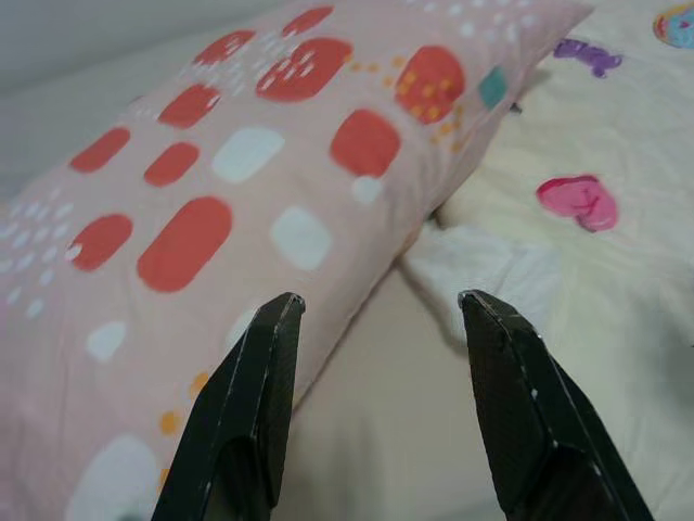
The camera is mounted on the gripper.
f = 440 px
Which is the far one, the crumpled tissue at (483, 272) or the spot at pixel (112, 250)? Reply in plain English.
Comparing the spot at pixel (112, 250) and the crumpled tissue at (483, 272), the more distant object is the crumpled tissue at (483, 272).

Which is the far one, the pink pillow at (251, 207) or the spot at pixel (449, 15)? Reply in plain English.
Comparing the spot at pixel (449, 15) and the pink pillow at (251, 207), the more distant object is the spot at pixel (449, 15).

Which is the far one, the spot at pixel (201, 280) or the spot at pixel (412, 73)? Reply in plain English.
Comparing the spot at pixel (412, 73) and the spot at pixel (201, 280), the more distant object is the spot at pixel (412, 73).

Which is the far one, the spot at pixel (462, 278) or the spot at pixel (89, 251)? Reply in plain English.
Comparing the spot at pixel (89, 251) and the spot at pixel (462, 278), the more distant object is the spot at pixel (462, 278).

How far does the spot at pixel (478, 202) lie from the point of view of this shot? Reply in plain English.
From the viewpoint of this photo, the spot at pixel (478, 202) is 41.9 centimeters away.

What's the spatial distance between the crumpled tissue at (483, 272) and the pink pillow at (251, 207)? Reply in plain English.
The direct distance between the crumpled tissue at (483, 272) and the pink pillow at (251, 207) works out to 19.4 centimeters.

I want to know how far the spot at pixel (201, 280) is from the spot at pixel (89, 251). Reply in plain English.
The spot at pixel (201, 280) and the spot at pixel (89, 251) are 9.2 centimeters apart.

